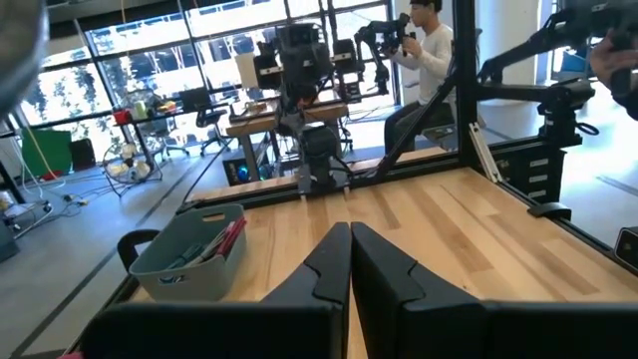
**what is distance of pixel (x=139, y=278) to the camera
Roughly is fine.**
The camera is 18 inches from pixel (x=139, y=278).

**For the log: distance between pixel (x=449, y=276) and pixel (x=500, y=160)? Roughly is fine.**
Close to 18 inches.

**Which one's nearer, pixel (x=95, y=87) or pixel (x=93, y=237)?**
Pixel (x=93, y=237), it seems.

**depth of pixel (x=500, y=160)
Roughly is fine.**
That's 31 inches.

